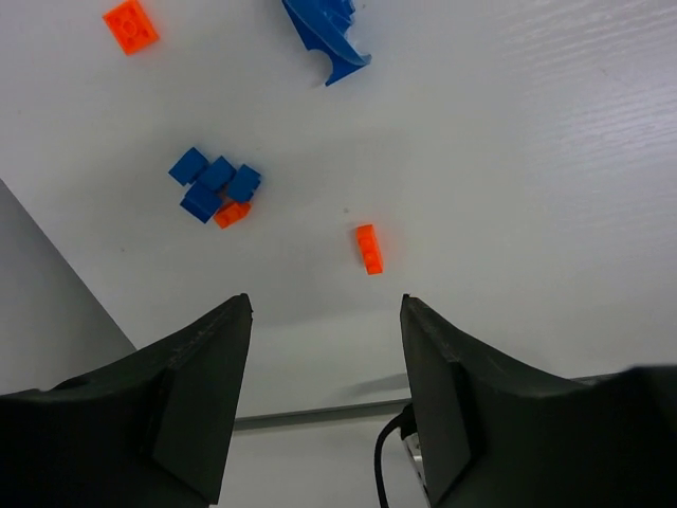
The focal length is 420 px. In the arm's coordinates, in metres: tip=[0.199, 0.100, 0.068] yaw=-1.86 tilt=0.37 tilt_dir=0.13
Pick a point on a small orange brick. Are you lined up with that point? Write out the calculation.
Small orange brick: at (234, 212)
Going straight down, the gripper lands at: (348, 223)
Offset right in the picture: about -0.054 m
Offset up in the picture: about 0.009 m
Picture right, in the arm's axes = (cos(yaw), sin(yaw)) = (cos(-1.86), sin(-1.86)) = (-0.285, -0.958)
Picture up, in the arm's axes = (-sin(yaw), cos(yaw)) = (0.958, -0.285)
Move = offset right * picture right + offset up * picture up = -0.054 * (-0.285, -0.958) + 0.009 * (0.958, -0.285) = (0.024, 0.049) m
Target = tip + move = (0.199, 0.100) + (0.024, 0.049) = (0.223, 0.149) m
Length of the move = sqrt(0.024^2 + 0.049^2) = 0.055 m
Lined up (within 0.02 m)? 0.055 >= 0.02, so no
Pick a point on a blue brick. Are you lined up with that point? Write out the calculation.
Blue brick: at (194, 163)
Going straight down, the gripper lands at: (348, 223)
Offset right in the picture: about -0.072 m
Offset up in the picture: about 0.031 m
Picture right, in the arm's axes = (cos(yaw), sin(yaw)) = (cos(-1.86), sin(-1.86)) = (-0.285, -0.958)
Picture up, in the arm's axes = (-sin(yaw), cos(yaw)) = (0.958, -0.285)
Move = offset right * picture right + offset up * picture up = -0.072 * (-0.285, -0.958) + 0.031 * (0.958, -0.285) = (0.050, 0.060) m
Target = tip + move = (0.199, 0.100) + (0.050, 0.060) = (0.249, 0.160) m
Length of the move = sqrt(0.050^2 + 0.060^2) = 0.078 m
Lined up (within 0.02 m)? 0.078 >= 0.02, so no
